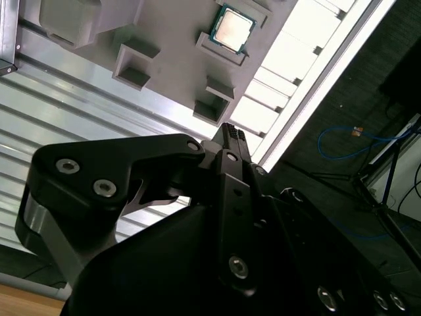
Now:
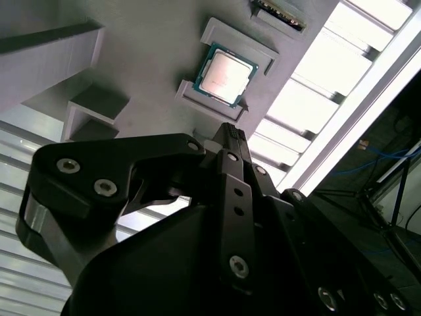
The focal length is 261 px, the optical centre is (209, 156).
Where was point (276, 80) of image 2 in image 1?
[270, 34]
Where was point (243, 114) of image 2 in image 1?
[245, 60]
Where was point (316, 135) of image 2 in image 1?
[301, 81]
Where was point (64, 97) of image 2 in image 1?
[110, 49]
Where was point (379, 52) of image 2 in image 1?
[346, 13]
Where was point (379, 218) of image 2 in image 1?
[372, 200]
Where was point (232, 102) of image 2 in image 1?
[237, 50]
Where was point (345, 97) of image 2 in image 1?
[322, 49]
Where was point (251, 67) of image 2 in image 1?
[251, 22]
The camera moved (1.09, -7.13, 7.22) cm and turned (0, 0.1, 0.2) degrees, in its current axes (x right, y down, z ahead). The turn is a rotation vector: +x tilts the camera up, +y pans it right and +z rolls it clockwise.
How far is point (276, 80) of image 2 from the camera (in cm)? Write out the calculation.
Same point in image 1: (270, 34)
Lens distortion: small
Corrected for the turn = (270, 34) rotated by (0, -0.1, -0.2) degrees = (269, 34)
Shift in y = 34 - 80 = -46 px
Pixels from centre = 34 - 156 = -122 px
Depth = (focal length * move down - pixels from centre * move ahead) / shift = (261 * (-7.13) - (-122) * 7.22) / (-46) = (-1860.93 - (-880.84)) / (-46) = -980.09 / (-46) = 21.3 cm
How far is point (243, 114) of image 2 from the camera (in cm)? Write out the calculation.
Same point in image 1: (245, 60)
Lens distortion: small
Corrected for the turn = (245, 60) rotated by (0, -0.1, -0.2) degrees = (244, 60)
Shift in y = 60 - 114 = -54 px
Pixels from centre = 60 - 156 = -96 px
Depth = (focal length * move down - pixels from centre * move ahead) / shift = (261 * (-7.13) - (-96) * 7.22) / (-54) = (-1860.93 - (-693.12)) / (-54) = -1167.81 / (-54) = 21.6 cm
